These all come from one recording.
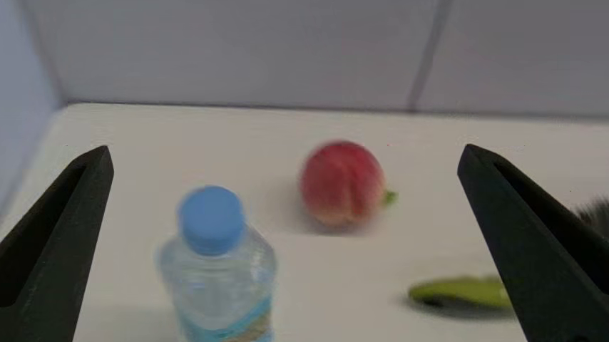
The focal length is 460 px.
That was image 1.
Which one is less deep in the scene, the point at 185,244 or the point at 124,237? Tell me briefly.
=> The point at 185,244 is closer.
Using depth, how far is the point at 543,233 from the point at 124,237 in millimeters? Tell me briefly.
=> Around 378 millimetres.
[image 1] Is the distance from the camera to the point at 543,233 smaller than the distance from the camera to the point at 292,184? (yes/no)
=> Yes.
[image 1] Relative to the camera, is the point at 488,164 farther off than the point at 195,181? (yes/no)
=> No.
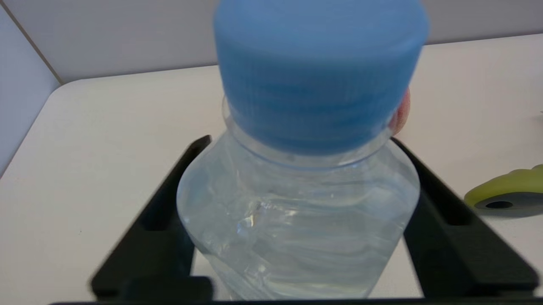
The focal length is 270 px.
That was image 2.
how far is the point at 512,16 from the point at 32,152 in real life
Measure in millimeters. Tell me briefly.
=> Just about 575 millimetres.
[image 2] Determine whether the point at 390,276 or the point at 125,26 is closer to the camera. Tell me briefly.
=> Should be the point at 390,276.
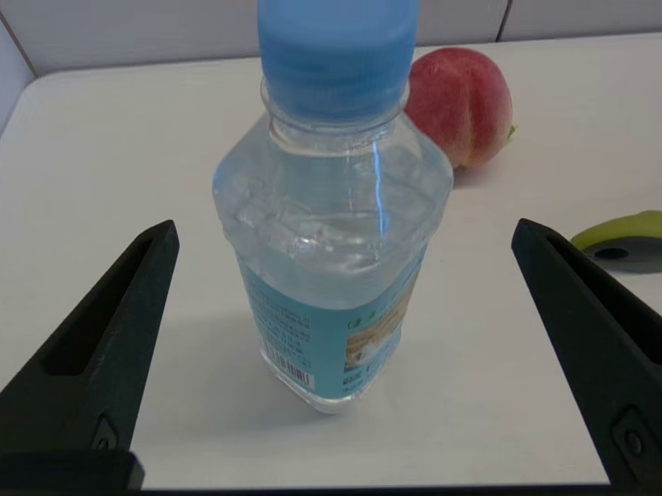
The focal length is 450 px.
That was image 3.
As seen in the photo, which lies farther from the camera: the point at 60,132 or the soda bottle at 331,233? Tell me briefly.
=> My answer is the point at 60,132.
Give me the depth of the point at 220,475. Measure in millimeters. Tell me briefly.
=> 192 millimetres or so.
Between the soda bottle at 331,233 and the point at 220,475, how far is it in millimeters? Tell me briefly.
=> Looks like 139 millimetres.
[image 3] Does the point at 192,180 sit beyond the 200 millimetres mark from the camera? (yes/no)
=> Yes.
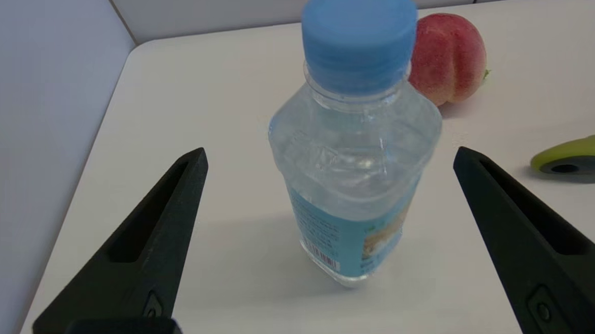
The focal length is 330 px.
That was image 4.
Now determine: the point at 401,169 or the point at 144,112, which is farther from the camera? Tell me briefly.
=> I'd go with the point at 144,112.
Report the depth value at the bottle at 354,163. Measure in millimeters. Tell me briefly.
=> About 117 millimetres from the camera.
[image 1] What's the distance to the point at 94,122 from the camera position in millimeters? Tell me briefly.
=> Looks like 500 millimetres.
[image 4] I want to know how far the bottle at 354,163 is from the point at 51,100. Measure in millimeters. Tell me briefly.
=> About 275 millimetres apart.
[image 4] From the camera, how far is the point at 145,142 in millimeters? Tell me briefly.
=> The point at 145,142 sits about 306 millimetres away.
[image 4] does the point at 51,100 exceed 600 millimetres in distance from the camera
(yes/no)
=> No.
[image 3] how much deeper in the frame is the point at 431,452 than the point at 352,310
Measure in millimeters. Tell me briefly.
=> by 74 millimetres
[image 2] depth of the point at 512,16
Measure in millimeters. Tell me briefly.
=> About 358 millimetres from the camera.
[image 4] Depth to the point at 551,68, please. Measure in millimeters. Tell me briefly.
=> It's about 305 millimetres away.
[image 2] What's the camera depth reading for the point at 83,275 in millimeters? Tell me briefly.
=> 179 millimetres from the camera.
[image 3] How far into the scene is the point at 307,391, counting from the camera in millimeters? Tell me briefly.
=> Around 193 millimetres.
